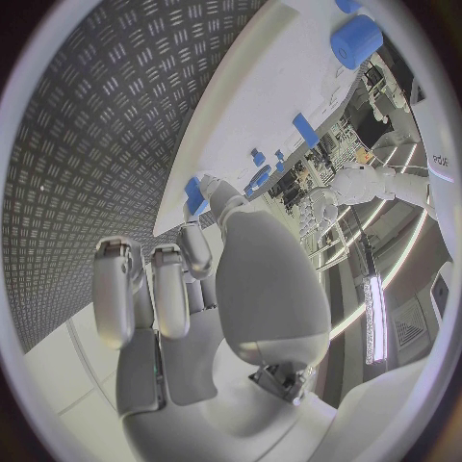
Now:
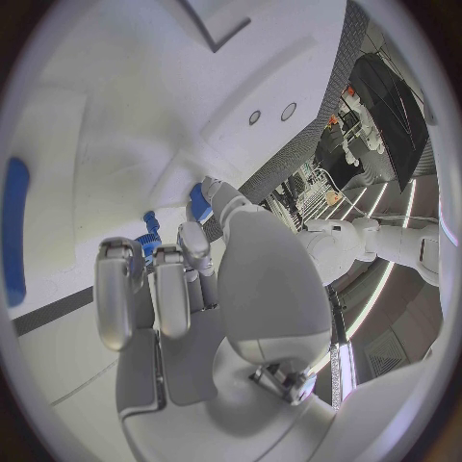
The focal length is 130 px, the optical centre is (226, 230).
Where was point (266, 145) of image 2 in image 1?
[321, 119]
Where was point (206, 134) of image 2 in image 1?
[310, 118]
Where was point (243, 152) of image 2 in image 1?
[314, 124]
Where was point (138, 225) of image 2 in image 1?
[271, 157]
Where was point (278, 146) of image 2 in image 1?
[326, 118]
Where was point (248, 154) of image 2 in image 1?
[315, 124]
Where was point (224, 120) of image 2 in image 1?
[316, 114]
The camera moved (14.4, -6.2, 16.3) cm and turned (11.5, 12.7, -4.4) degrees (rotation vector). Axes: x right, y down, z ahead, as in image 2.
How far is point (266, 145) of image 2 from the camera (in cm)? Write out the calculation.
In image 1: (321, 119)
Lens distortion: too large to triangulate
Depth by eye ≈ 15.9 cm
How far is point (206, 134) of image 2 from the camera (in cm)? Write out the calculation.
In image 1: (310, 118)
Lens distortion: too large to triangulate
Depth by eye ≈ 9.0 cm
